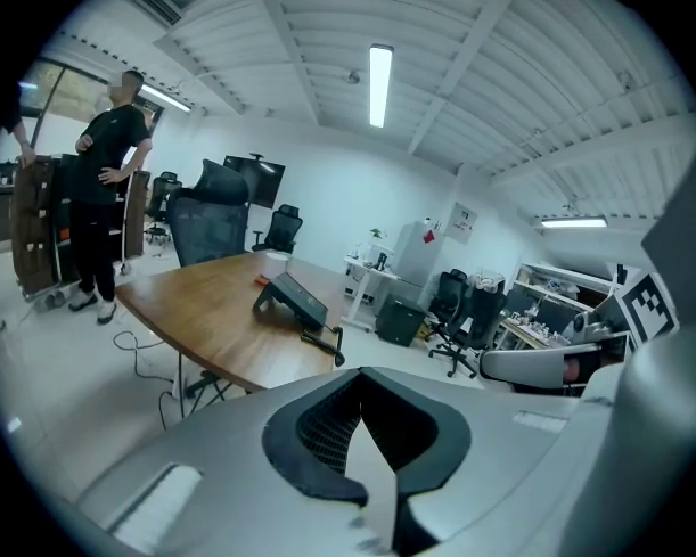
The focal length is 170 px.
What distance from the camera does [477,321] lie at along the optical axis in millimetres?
1459

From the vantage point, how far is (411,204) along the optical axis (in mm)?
2383

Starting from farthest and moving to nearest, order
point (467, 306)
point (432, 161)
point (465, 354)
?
point (432, 161) → point (465, 354) → point (467, 306)

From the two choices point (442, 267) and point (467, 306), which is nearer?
point (467, 306)

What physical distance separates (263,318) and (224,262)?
40.4cm

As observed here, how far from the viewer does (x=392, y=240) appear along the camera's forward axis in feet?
8.228

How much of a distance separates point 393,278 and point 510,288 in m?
2.743

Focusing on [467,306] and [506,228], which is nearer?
[467,306]

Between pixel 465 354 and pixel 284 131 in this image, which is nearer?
pixel 465 354

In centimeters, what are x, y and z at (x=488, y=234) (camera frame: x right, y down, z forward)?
(230.5, -72.8, 230.3)

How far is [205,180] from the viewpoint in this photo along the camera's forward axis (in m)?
0.488

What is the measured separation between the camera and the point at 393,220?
2444 millimetres

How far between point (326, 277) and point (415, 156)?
8.482ft

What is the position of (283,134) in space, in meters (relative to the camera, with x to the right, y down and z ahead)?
(-1.105, -2.386, 2.277)

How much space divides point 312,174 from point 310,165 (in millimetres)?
163

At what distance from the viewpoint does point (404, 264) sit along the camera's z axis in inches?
83.97

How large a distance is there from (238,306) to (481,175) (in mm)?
3475

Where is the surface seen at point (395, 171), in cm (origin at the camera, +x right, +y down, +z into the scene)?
(72.0, -163.5, 230.6)

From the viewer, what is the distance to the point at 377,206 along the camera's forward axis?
7.932 ft

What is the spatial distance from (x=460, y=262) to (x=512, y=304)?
1.029m

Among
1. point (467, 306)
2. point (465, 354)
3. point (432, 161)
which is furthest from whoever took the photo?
point (432, 161)

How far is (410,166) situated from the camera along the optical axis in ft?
7.482

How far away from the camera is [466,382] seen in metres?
1.453
